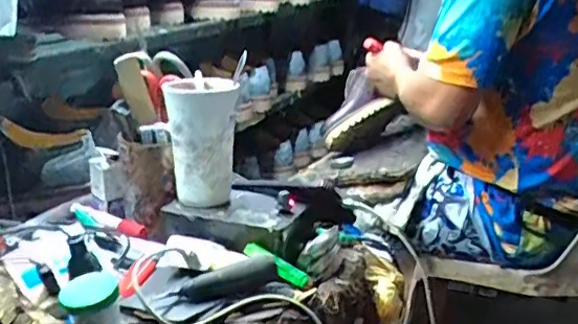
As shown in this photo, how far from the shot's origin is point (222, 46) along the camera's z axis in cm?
126.5

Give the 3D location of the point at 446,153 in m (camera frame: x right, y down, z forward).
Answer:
(0.275, -0.016, 1.041)

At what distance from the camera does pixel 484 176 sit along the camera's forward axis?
968 mm

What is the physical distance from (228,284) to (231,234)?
11.9 cm

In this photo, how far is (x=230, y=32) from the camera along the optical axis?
125.5 centimetres

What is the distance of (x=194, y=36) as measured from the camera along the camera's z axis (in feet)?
4.07

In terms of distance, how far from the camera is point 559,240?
0.94 metres

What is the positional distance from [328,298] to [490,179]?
1.637ft

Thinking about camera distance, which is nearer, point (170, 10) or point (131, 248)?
point (131, 248)

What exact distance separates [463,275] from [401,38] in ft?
3.92

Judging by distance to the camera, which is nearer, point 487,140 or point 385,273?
point 385,273

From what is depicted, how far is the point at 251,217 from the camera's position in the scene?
64.9 centimetres

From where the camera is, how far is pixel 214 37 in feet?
4.09

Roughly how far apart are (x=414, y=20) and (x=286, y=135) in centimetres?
56.7

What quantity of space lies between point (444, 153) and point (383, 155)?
4.37 inches

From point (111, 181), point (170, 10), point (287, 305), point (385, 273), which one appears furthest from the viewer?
point (170, 10)

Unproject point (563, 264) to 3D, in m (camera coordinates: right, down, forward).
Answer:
(0.437, 0.164, 0.947)

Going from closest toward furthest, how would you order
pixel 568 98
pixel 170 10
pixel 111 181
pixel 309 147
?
pixel 111 181 → pixel 568 98 → pixel 170 10 → pixel 309 147

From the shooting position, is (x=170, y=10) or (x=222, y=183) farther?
(x=170, y=10)

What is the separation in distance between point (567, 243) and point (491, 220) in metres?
0.13

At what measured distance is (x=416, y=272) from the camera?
1.01 meters

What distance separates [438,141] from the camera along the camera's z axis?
103.8 centimetres

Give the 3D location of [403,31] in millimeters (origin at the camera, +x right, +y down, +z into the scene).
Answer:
(373, -424, 1946)
